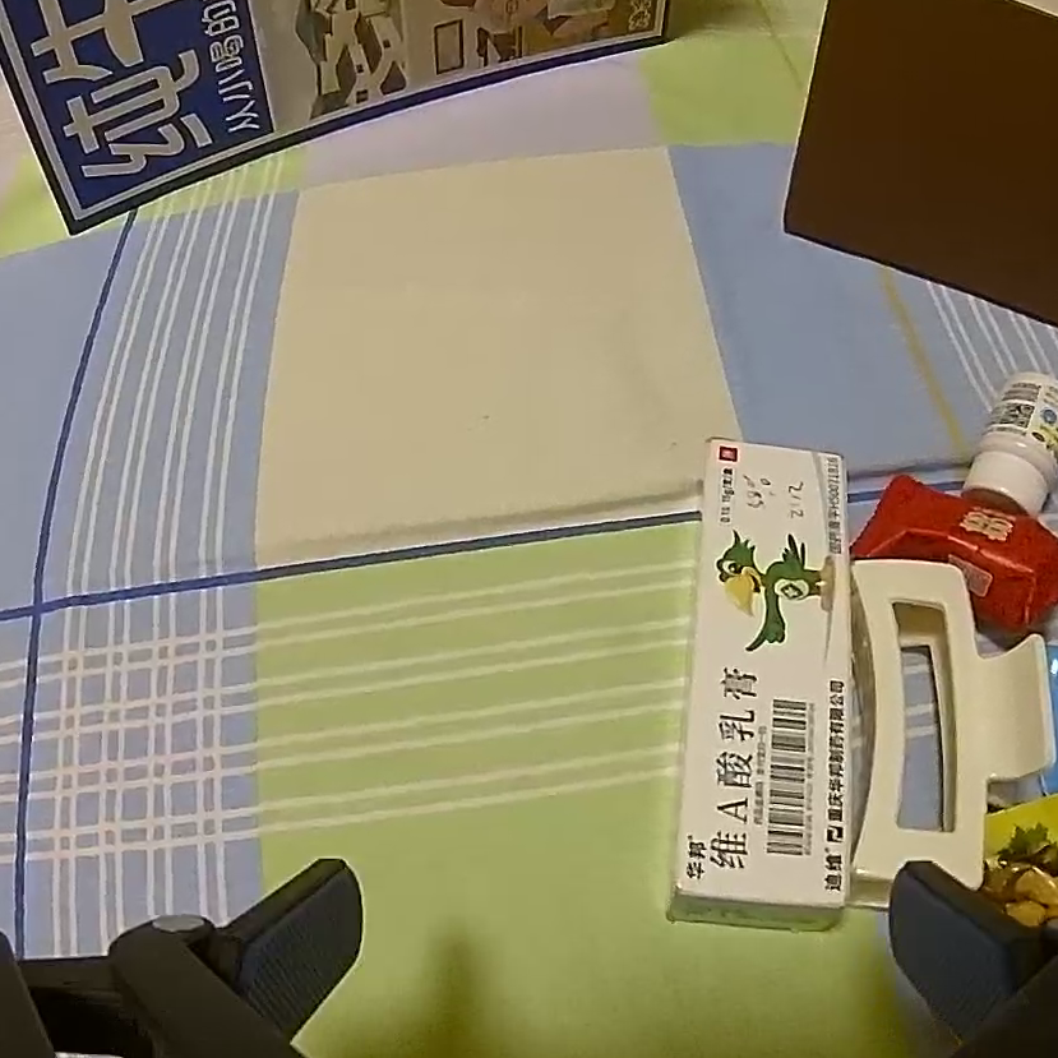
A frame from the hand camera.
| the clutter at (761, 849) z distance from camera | 20 centimetres |
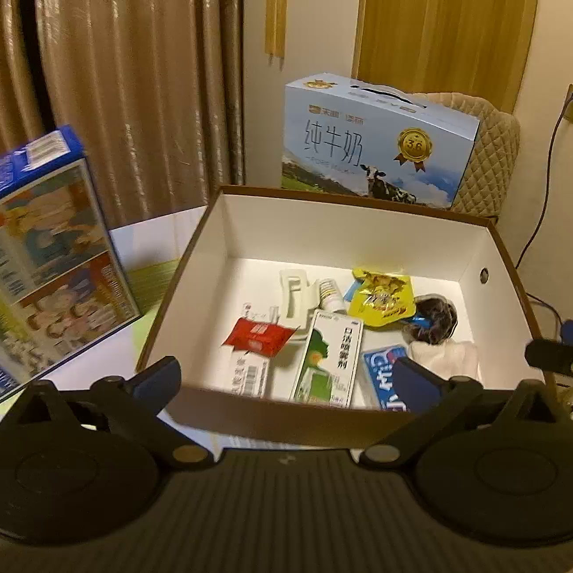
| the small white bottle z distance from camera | 38 centimetres |
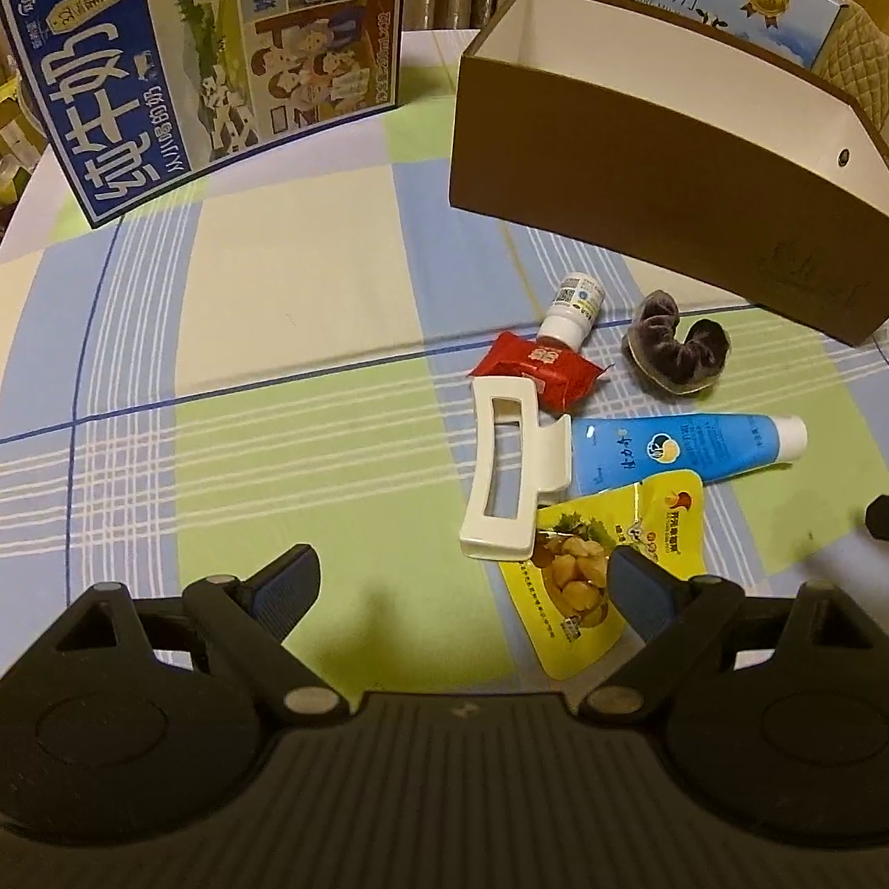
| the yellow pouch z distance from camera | 22 centimetres |
